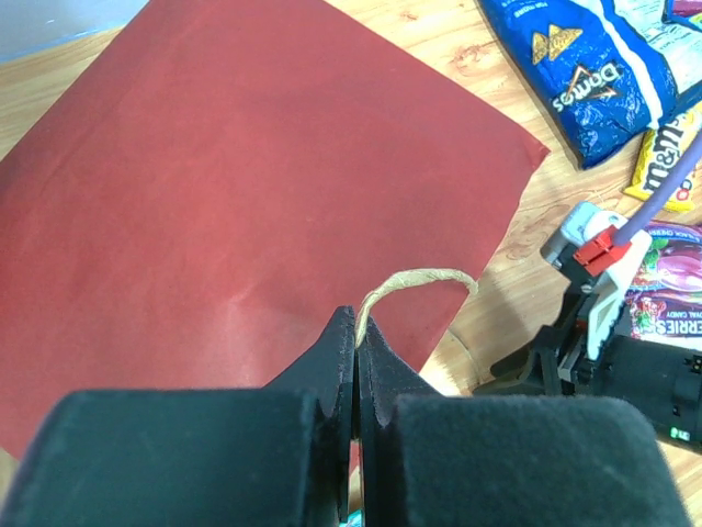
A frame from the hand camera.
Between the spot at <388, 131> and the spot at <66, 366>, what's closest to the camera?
The spot at <66, 366>
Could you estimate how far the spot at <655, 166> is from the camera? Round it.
0.40 m
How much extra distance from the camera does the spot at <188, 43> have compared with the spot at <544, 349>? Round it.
0.15 m
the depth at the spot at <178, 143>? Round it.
0.38 m
